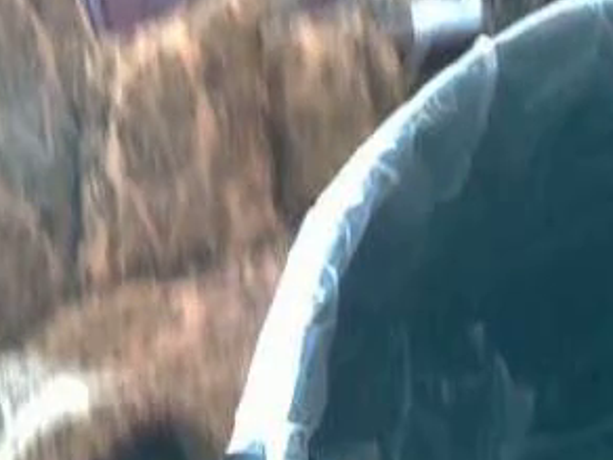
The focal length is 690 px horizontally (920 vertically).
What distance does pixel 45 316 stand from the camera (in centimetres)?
124.5

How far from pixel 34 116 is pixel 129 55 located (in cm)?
21.4

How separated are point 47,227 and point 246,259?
423 mm

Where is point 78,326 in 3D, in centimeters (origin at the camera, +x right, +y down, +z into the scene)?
(-40.3, 12.8, 117.1)

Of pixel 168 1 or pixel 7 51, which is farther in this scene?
pixel 168 1

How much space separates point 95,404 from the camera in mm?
553

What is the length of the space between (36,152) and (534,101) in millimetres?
1219

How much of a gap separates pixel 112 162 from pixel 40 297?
23.6 cm

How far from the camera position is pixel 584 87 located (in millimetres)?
251

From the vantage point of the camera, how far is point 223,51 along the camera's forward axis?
1257 mm

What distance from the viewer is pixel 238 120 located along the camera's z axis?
1230 mm

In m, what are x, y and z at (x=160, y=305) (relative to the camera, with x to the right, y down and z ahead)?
(-0.245, 0.096, 1.129)

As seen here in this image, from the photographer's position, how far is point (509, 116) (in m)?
0.247

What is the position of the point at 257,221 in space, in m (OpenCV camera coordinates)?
(-0.088, -0.011, 1.202)

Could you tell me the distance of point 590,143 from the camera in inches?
10.33

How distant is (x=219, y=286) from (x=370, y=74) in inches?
15.95

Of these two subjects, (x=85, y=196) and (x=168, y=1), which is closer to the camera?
(x=85, y=196)

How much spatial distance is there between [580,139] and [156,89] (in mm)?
1094

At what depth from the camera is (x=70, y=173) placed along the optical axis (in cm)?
135.5

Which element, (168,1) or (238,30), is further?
(168,1)

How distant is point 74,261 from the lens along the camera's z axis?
1318 millimetres
